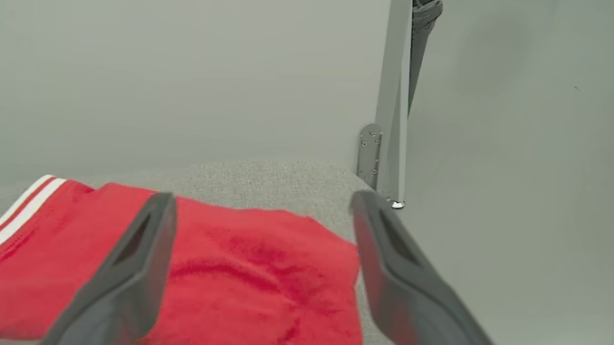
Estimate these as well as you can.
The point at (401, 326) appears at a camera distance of 8.2 cm.
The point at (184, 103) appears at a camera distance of 63.1 cm.
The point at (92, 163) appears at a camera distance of 65.6 cm.
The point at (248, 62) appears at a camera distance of 61.1 cm.
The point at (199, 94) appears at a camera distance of 62.6 cm.
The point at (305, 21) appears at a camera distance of 58.8 cm.
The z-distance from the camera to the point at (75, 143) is 63.5 cm.
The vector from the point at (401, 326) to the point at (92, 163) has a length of 67.1 cm.
